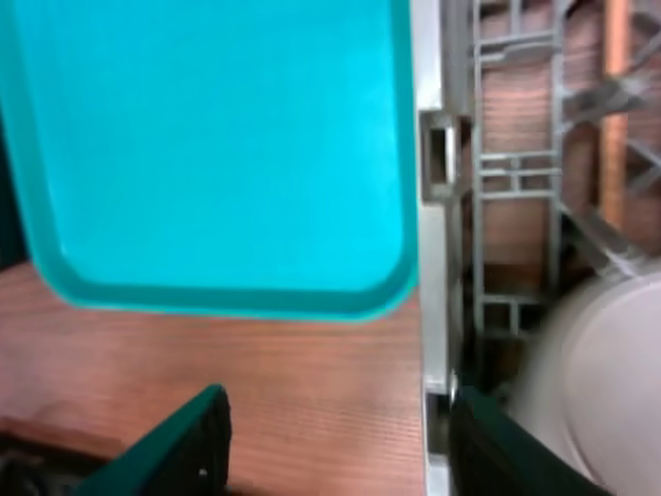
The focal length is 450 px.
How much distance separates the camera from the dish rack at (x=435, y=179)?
15.4 cm
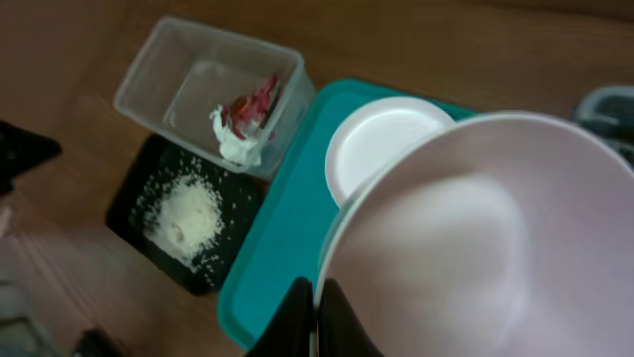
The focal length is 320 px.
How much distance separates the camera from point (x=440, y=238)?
14.4 cm
